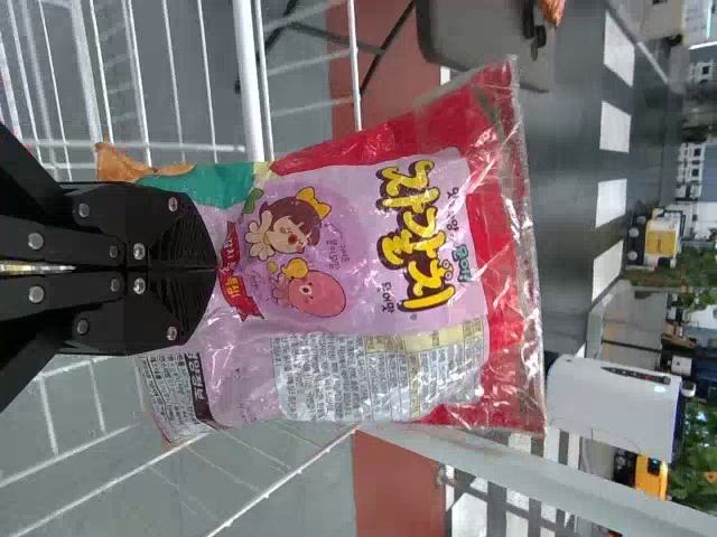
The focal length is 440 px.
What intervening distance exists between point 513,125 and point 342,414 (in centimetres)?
15.2

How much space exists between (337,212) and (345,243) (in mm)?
15

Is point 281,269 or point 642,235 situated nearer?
point 281,269

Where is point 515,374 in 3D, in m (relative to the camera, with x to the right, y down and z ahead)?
(0.073, 0.052, 0.211)

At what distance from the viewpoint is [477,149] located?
0.201 m

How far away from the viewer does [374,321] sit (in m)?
0.193

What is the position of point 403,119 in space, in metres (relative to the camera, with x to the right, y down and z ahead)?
(0.020, -0.073, 0.218)

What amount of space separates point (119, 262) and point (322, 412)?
11.0cm

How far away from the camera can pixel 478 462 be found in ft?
0.781

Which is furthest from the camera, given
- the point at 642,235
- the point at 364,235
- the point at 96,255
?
the point at 642,235

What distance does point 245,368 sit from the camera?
0.199 meters

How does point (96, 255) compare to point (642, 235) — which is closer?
point (96, 255)

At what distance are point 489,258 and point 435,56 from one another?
0.748 m

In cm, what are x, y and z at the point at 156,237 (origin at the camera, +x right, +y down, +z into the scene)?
(-6.6, -0.9, 14.0)

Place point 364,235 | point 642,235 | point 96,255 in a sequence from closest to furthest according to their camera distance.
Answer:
1. point 96,255
2. point 364,235
3. point 642,235

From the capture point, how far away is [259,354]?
0.199 m

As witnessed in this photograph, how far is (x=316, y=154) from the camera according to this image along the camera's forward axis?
0.733 feet

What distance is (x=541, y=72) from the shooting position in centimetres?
124.4

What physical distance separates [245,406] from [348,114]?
5.392 feet

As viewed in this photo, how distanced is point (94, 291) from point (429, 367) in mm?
134

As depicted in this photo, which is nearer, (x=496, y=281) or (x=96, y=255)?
(x=96, y=255)

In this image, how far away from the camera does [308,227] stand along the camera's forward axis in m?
0.195

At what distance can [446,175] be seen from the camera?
19.7 cm
